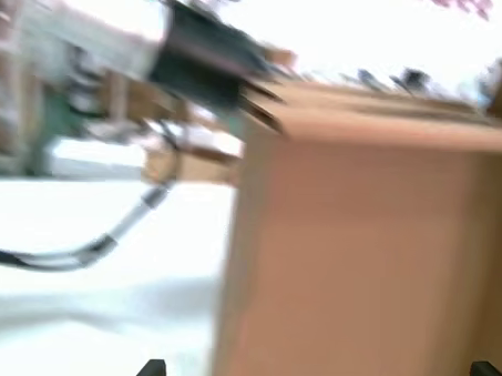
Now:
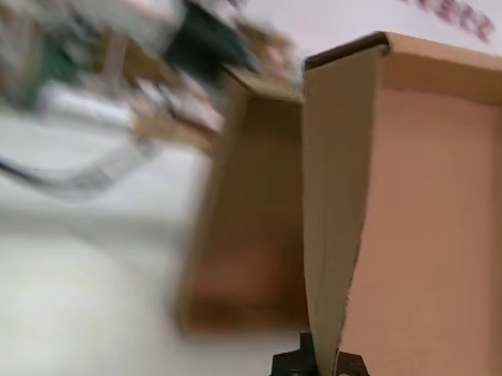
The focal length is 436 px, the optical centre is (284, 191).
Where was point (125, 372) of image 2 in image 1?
out of view
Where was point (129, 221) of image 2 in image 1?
[150, 288]
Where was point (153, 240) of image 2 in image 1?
[183, 307]
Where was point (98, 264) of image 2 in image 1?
[118, 355]
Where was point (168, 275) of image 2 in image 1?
[208, 354]
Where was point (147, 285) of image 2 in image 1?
[184, 374]
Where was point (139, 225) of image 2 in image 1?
[163, 291]
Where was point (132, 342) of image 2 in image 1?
out of view
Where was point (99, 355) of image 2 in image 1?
out of view
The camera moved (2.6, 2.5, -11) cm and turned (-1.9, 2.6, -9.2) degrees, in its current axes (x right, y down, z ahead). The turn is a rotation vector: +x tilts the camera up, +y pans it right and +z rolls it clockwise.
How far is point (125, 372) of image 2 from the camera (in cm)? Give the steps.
In image 1: out of view, so can't triangulate
Depth ≈ 38.8 cm
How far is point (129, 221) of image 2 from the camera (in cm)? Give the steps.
In image 1: (150, 288)
Lens distortion: small
With the camera's turn undone = (150, 288) rotated by (1.9, -2.6, 9.2) degrees = (116, 250)
Parallax in y = 250 − 221 = 29 px
Pixels from centre = 250 − 191 = 59 px
Depth = (focal length × move down − pixels from centre × move ahead) ÷ parallax = (436 × 2.5 − 59 × (-11)) ÷ 29 = (1090 − (-649)) ÷ 29 = 1739 ÷ 29 = 60.0 cm
